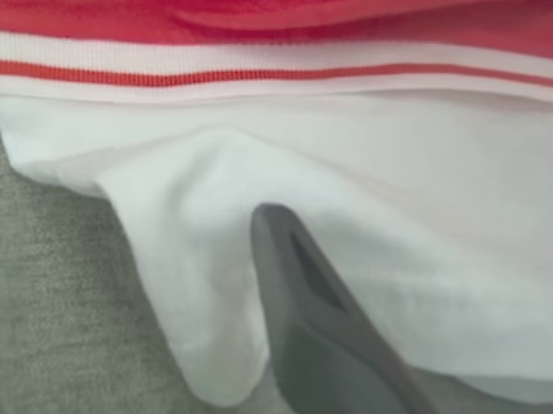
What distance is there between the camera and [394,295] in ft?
0.39

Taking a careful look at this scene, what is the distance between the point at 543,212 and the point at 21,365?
0.11 metres

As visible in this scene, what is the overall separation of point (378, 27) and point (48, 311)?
104 millimetres

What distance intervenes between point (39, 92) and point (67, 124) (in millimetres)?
10

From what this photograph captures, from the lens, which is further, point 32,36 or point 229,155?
point 32,36

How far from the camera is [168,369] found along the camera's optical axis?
0.12 metres

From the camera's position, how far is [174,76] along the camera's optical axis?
0.498 feet

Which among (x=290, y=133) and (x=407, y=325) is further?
(x=290, y=133)

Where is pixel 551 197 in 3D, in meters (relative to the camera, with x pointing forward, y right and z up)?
(0.148, 0.055, 0.002)

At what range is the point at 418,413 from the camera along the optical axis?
0.244 feet

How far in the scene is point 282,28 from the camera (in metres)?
0.16

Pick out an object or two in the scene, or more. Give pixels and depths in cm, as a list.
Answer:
- white sleeve [394,234]: 11.8 cm

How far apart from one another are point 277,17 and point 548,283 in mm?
79

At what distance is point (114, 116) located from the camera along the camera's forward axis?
14.4 centimetres

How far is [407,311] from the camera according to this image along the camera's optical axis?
0.390 ft

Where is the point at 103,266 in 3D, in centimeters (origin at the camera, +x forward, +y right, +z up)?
(13.0, -3.6, -1.2)

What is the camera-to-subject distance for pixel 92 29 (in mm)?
147
